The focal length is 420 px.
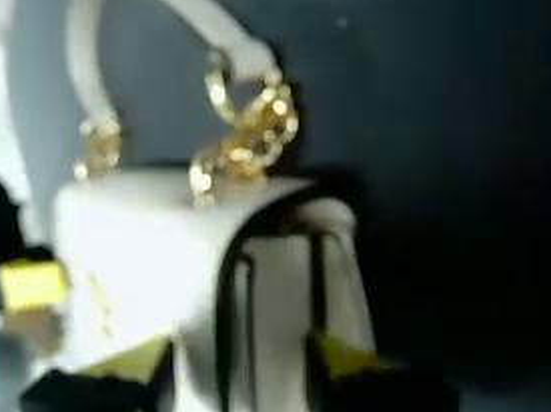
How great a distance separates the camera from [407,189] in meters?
0.100

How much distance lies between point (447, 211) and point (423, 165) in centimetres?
1.2

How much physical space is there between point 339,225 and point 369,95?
0.118 feet

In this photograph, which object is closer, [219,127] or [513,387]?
[513,387]

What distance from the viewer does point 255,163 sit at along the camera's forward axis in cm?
12.5

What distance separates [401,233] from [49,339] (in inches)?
89.94

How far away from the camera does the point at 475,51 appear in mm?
75

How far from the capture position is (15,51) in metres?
0.542

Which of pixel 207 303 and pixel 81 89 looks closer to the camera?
pixel 207 303

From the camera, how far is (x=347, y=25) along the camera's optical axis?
96 mm

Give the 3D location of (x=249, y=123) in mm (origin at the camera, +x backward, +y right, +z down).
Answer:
(-122, -7, -24)

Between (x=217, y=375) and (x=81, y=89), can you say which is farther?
(x=81, y=89)

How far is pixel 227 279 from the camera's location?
10.2 centimetres

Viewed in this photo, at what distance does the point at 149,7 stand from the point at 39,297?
0.568ft

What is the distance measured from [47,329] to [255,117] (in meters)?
2.252

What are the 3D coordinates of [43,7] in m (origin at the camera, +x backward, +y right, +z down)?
(-0.333, -0.221, -0.190)

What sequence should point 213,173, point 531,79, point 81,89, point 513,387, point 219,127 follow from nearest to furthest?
point 531,79 → point 513,387 → point 213,173 → point 219,127 → point 81,89

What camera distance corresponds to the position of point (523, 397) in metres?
0.086

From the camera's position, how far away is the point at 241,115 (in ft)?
0.402

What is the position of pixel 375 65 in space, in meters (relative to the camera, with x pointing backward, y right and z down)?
(-0.095, 0.024, -0.033)

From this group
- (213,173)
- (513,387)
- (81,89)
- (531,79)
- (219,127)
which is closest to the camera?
(531,79)

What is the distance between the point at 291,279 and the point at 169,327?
0.041 metres

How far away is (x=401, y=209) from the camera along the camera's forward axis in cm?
10.3
